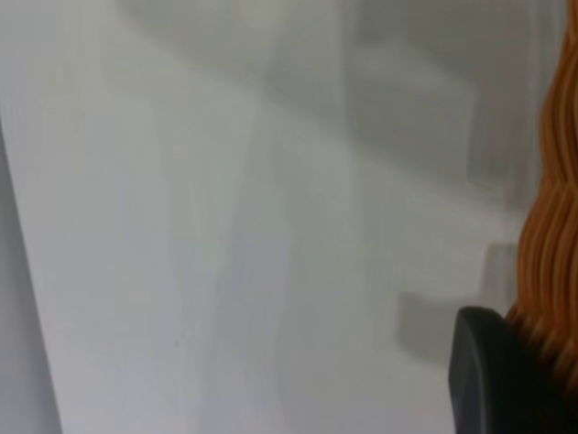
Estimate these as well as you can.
> what is distance of the spot at (341, 254) to the camera
As far as I can tell, the spot at (341, 254) is 219 mm from the camera.
> nearer the camera? the spot at (351, 99) or the spot at (75, 367)
Of the spot at (351, 99) and the spot at (75, 367), the camera is closer to the spot at (351, 99).
> Relative to the spot at (272, 166), how far back does the spot at (94, 132) sit?
The spot at (94, 132) is farther from the camera than the spot at (272, 166) by 48 mm.
> Where along the depth axis is the spot at (322, 407), counting from the camera?
The depth of the spot at (322, 407) is 235 mm.
